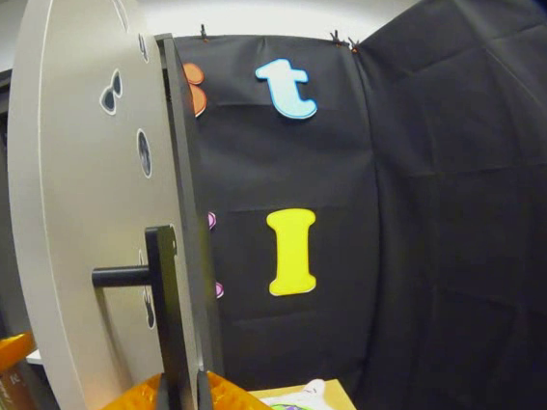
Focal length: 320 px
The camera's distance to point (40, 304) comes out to 7.4 centimeters.
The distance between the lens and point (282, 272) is 93.1 centimeters.
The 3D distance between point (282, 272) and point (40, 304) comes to 88.5 centimeters.
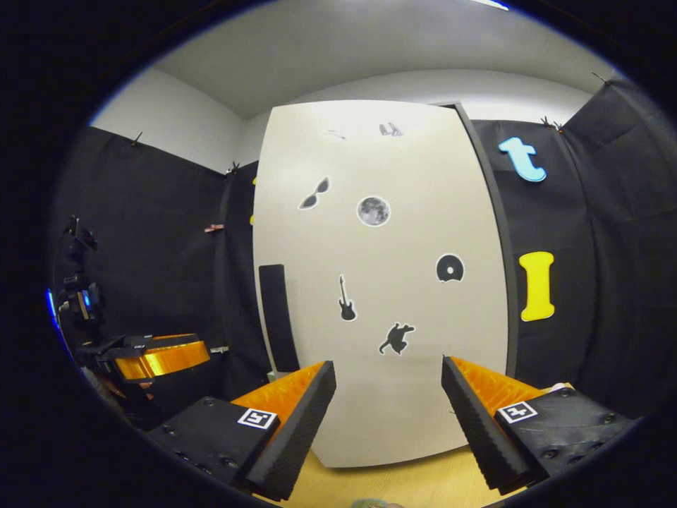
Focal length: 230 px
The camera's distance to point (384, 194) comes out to 29.4 centimeters.
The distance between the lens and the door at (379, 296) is 27.5 centimeters.
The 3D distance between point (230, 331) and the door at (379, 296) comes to 90.2 centimeters.
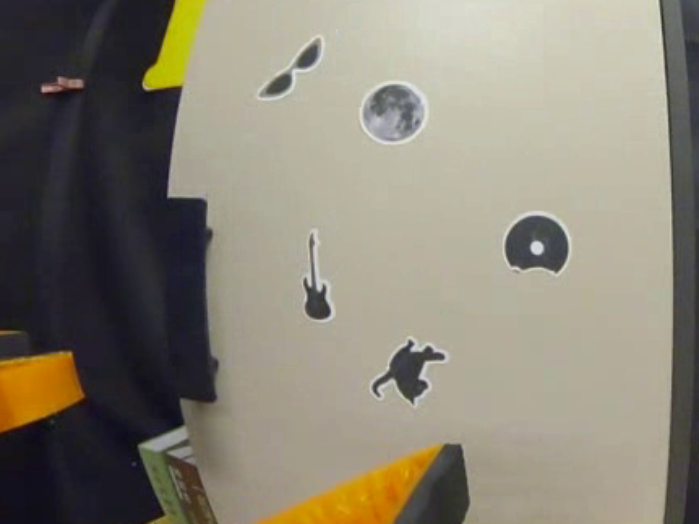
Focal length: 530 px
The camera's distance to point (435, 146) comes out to 30.3 centimeters.
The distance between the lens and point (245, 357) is 33.5 centimeters.
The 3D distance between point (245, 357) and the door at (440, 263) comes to 14.6 centimeters.
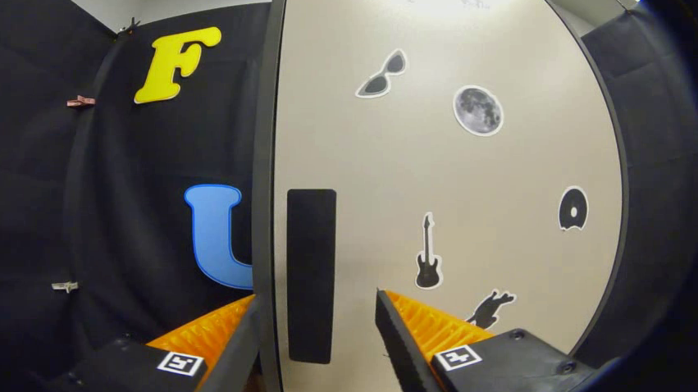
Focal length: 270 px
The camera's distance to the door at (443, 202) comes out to 18.1 centimeters.
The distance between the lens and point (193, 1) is 65.6 centimeters.
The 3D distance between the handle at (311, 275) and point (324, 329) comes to 5.0 centimeters.
